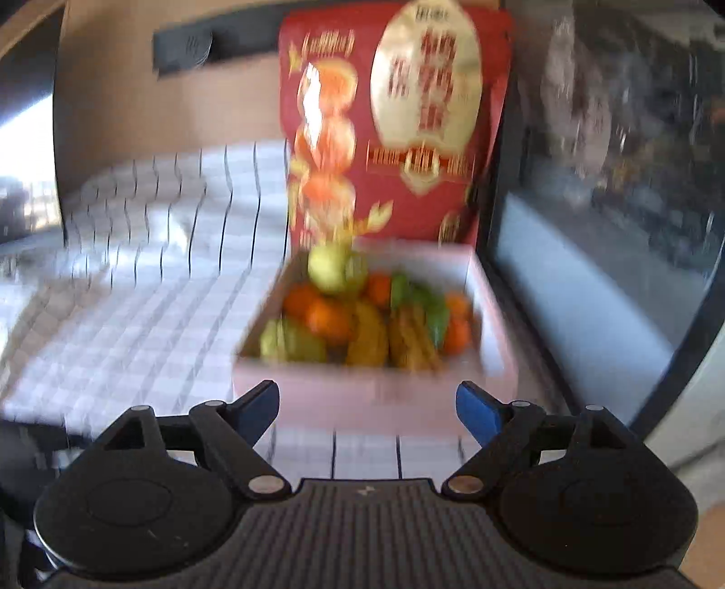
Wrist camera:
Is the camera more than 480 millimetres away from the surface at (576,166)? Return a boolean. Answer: False
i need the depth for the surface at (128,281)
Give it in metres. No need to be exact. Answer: 0.43 metres
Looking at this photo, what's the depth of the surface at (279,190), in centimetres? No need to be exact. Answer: 48 centimetres
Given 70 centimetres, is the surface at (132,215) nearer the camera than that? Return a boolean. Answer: True
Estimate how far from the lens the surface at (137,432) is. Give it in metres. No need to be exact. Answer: 0.07 metres
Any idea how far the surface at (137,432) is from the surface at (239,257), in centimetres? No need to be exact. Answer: 43 centimetres
